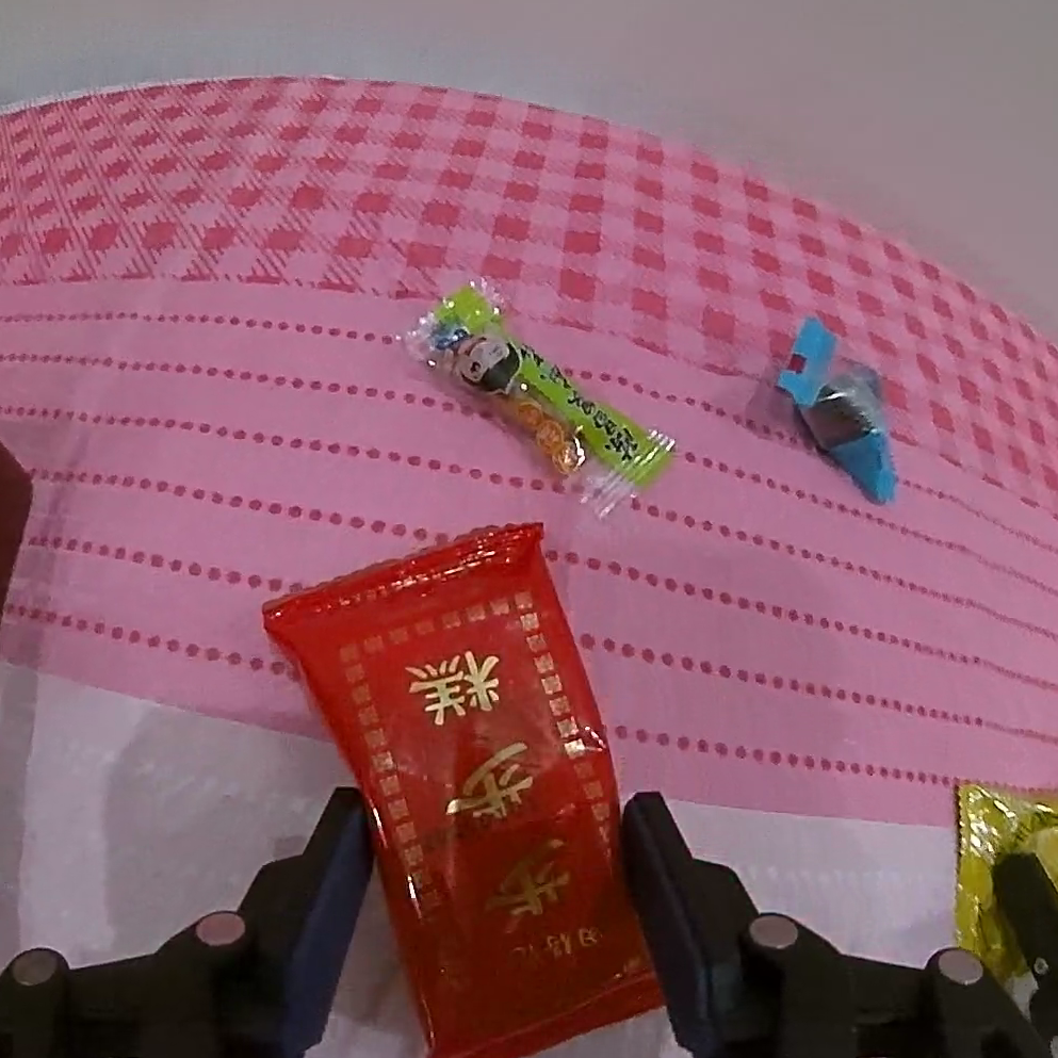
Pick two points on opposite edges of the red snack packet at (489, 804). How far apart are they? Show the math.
Real size ~ 4.4 cm
Edge pixels: (376, 843), (609, 764)
Apparent size = sqrt((609 - 376)**2 + (843 - 764)**2) = 246 px
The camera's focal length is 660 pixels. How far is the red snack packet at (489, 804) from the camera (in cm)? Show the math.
Depth = focal length * real size / apparent size = 660 * 4.4 / 246 = 11.8 cm
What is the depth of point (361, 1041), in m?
0.121
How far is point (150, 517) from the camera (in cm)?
15.2
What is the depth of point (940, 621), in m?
0.174
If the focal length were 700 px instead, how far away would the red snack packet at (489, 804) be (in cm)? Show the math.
Depth = focal length * real size / apparent size = 700 * 4.4 / 246 = 12.5 cm
